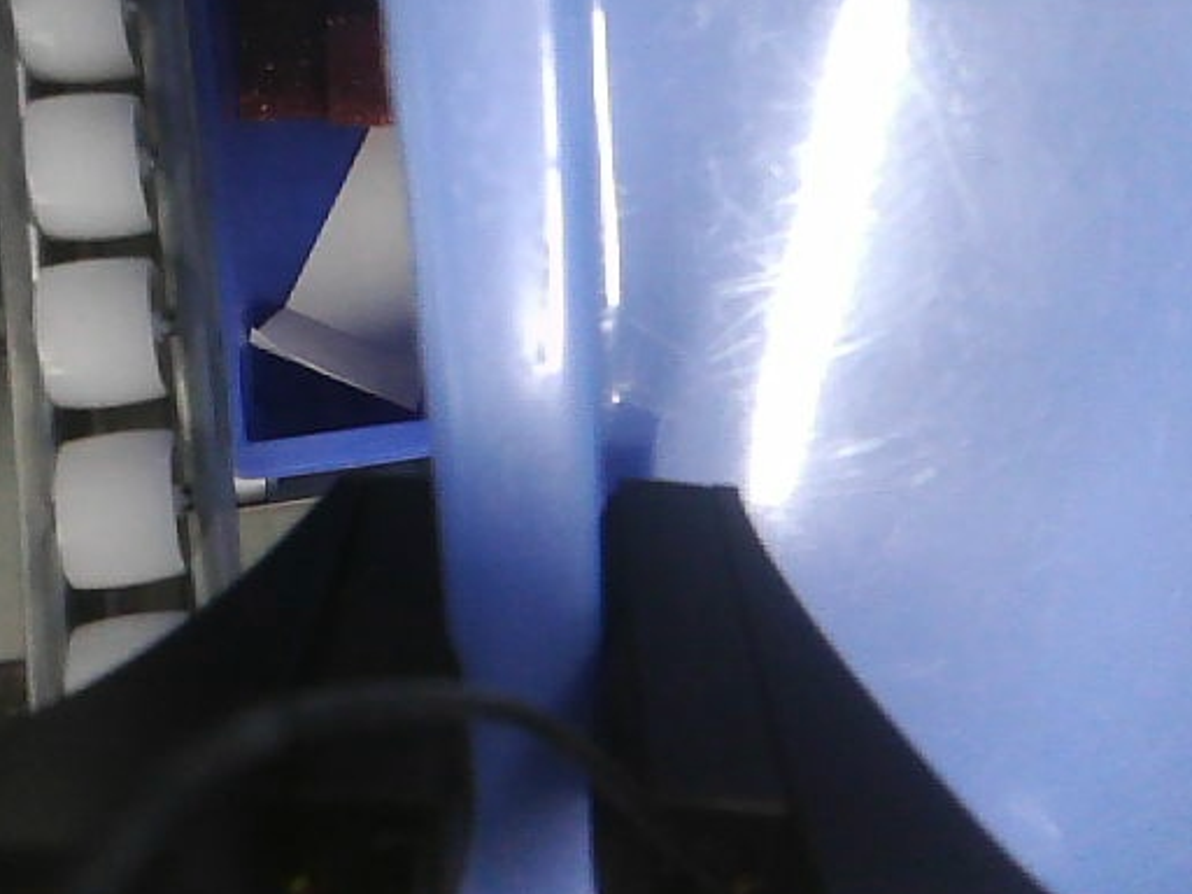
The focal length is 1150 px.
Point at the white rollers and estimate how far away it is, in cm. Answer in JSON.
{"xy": [87, 322], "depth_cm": 24.4}
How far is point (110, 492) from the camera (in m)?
0.24
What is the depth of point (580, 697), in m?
0.10
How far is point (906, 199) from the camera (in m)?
0.14
